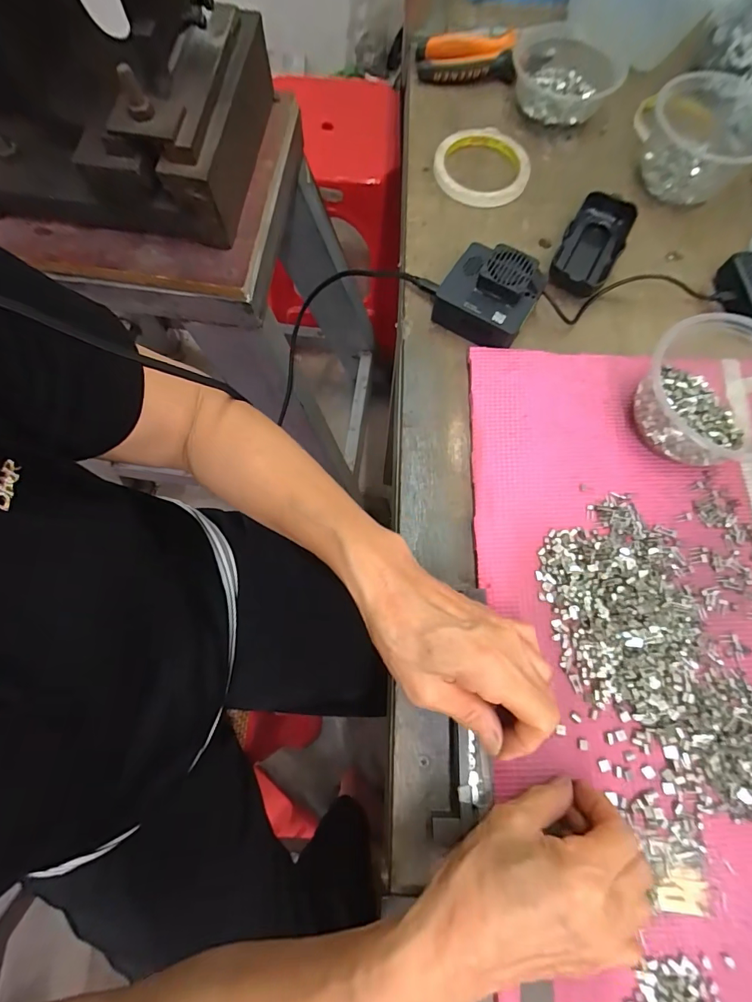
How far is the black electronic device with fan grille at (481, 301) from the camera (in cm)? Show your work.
Opposite edges: (513, 247), (462, 338)
Physical size ~ 9.1 cm
Size in pixels = sqrt((513 - 462)**2 + (338 - 247)**2) = 104 px
Focal length ~ 430 px
Depth = focal length * physical size / size in pixels = 430 * 9.1 / 104 = 37.6 cm
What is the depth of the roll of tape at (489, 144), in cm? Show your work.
Opposite edges: (433, 168), (530, 168)
Physical size ~ 10.2 cm
Size in pixels = 530 - 433 = 97 px
Depth = focal length * physical size / size in pixels = 430 * 10.2 / 97 = 45.2 cm
